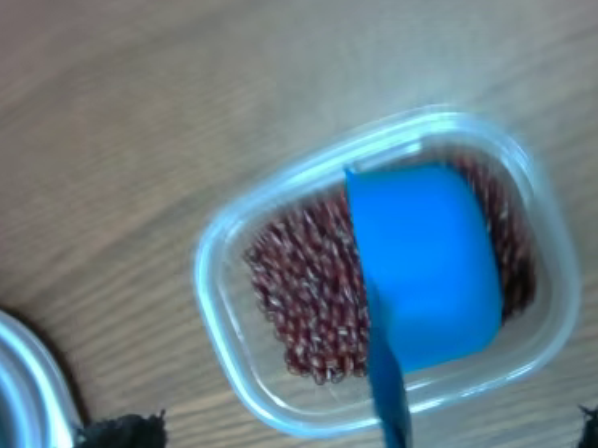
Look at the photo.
- is the gripper's straight-ahead path within 0.33 inches of the bowl near [367, 151]?
- No.
- Which lateral side of the small blue scoop near [417, 215], as seen in the photo, are the fingertips on?
- Left.
- Say the robot moves its gripper 2.6 inches forward in the direction it's pointing. Would the fingertips end up short of where they'd be level with the small blue scoop near [417, 215]?
- Yes.
- Does pushing the gripper 10 inches ahead make its fingertips overshoot the bowl near [367, 151]?
- Yes.
